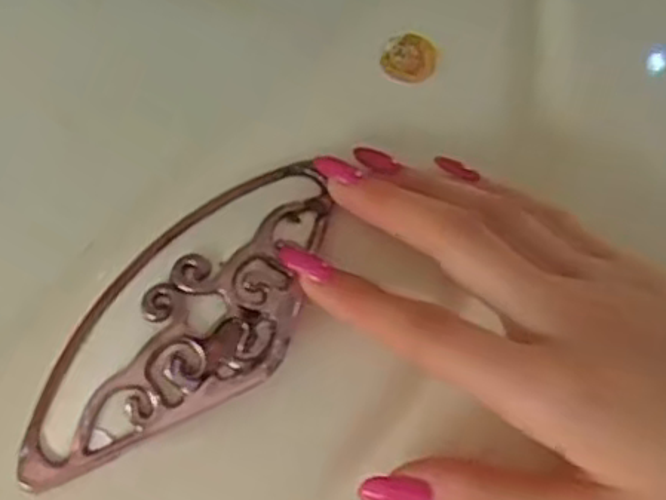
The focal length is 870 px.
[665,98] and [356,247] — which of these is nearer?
[356,247]

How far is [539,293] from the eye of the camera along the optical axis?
244 millimetres

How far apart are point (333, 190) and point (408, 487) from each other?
0.092 metres

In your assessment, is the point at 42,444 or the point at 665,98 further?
the point at 665,98

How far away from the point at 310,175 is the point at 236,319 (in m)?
0.056

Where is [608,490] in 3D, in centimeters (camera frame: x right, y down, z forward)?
(7.1, 6.2, 22.9)

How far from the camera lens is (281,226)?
0.266 metres

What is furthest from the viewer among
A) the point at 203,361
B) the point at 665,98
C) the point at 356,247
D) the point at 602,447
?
the point at 665,98

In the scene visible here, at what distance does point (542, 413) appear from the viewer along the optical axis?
227 millimetres

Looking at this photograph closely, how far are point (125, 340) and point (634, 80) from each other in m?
0.328

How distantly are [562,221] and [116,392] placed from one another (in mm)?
141

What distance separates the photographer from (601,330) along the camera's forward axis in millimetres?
236

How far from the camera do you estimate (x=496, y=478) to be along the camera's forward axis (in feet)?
0.785

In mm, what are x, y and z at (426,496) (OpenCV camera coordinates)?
(25, 66, 238)

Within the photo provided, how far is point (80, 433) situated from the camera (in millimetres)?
242

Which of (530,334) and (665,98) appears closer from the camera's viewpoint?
(530,334)

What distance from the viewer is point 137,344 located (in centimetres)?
24.6

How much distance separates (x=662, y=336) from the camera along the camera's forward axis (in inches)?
9.31

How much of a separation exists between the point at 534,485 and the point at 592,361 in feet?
0.122

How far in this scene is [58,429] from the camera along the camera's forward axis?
0.243 meters

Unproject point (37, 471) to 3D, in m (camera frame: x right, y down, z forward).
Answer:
(-0.081, 0.061, 0.241)

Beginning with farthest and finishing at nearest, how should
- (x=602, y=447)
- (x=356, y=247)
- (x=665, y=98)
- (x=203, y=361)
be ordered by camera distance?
(x=665, y=98), (x=356, y=247), (x=203, y=361), (x=602, y=447)

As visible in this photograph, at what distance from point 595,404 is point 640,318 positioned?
0.032 meters
